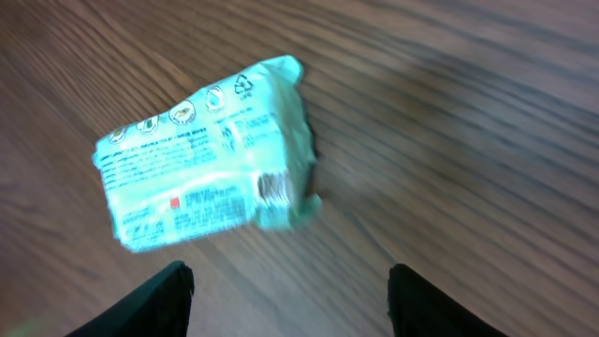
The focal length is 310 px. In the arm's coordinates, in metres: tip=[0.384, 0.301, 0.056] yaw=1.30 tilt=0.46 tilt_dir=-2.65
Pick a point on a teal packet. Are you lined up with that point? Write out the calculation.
Teal packet: pixel (204, 168)
Where the gripper would land: (337, 225)
Gap right in the image ≈ -0.059 m
Gap up in the image ≈ 0.029 m
Image right, in the arm's axes = (cos(yaw), sin(yaw)) = (cos(1.30), sin(1.30)) = (0.267, 0.964)
Image up, in the arm's axes = (-sin(yaw), cos(yaw)) = (-0.964, 0.267)
Move = gap right × image right + gap up × image up = -0.059 × (0.267, 0.964) + 0.029 × (-0.964, 0.267) = (-0.044, -0.049) m
Target = tip + move = (0.384, 0.301) + (-0.044, -0.049) = (0.340, 0.252) m
Distance to move = √((-0.044)² + (-0.049)²) = 0.066 m
Lined up (within 0.02 m)? 0.066 ≥ 0.02, so no
